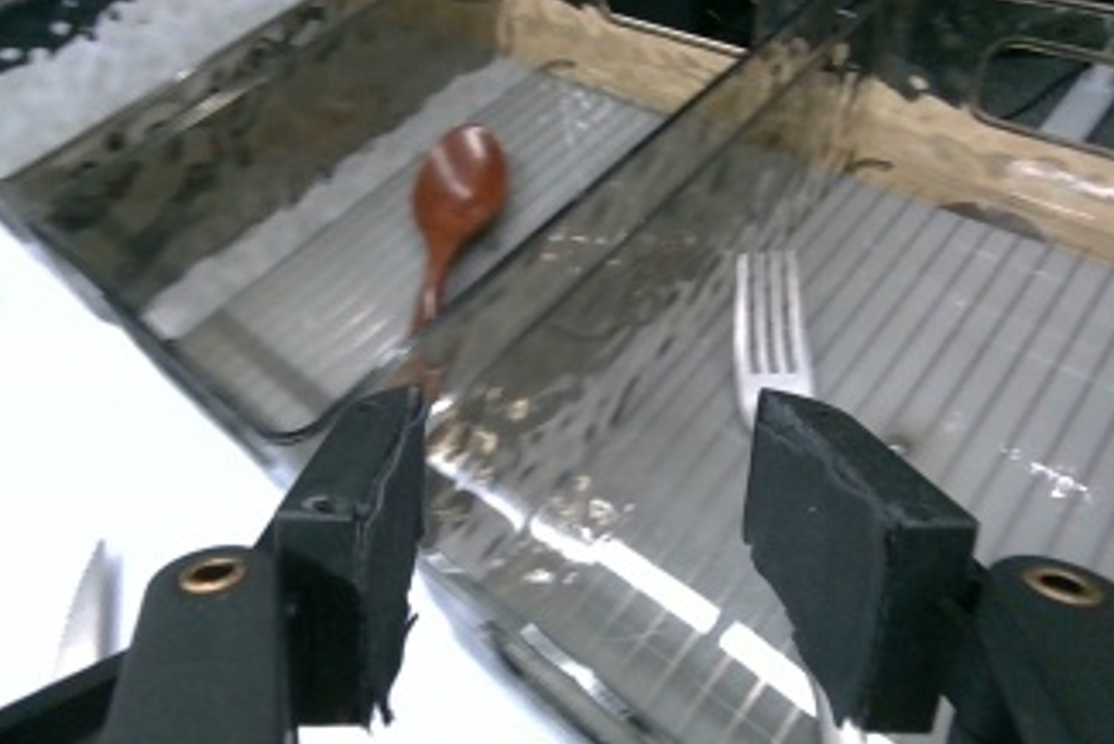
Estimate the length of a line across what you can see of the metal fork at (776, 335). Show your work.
Physical size ≈ 2.2 cm
Edge pixels: (735, 342), (803, 332)
Size in the image = √((803 - 735)² + (342 - 332)²) = 69 px
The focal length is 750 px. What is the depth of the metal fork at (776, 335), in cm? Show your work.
Depth = focal length · physical size / size in the image = 750 · 2.2 / 69 = 23.9 cm
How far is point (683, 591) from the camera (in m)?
0.21
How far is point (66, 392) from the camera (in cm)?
30.0
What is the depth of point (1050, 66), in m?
0.24
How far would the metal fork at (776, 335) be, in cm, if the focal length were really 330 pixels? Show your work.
Depth = focal length · physical size / size in the image = 330 · 2.2 / 69 = 10.5 cm
